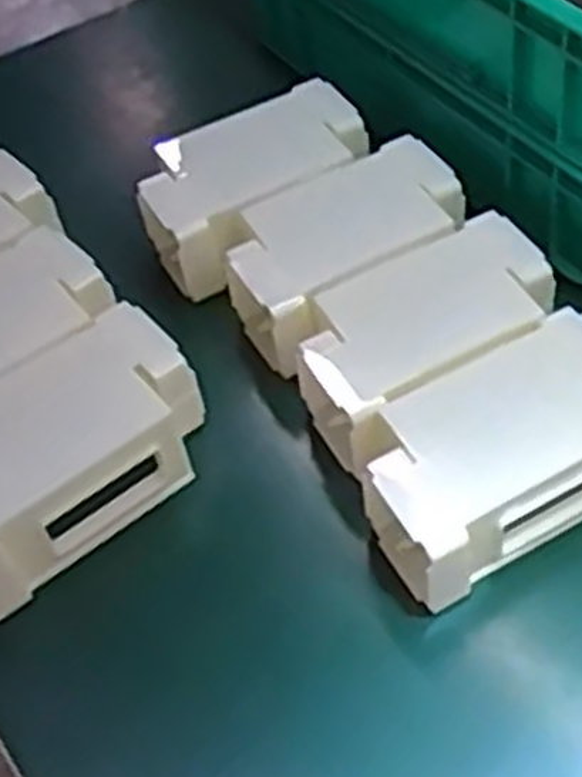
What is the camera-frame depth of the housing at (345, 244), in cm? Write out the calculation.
Edge pixels: (242, 327), (435, 154)
True size across the line of sight ≈ 13.2 cm
Size in the image = sqrt((435 - 242)^2 + (327 - 154)^2) = 259 px
Focal length ≈ 1090 px
Depth = focal length * true size / size in the image = 1090 * 13.2 / 259 = 55.6 cm
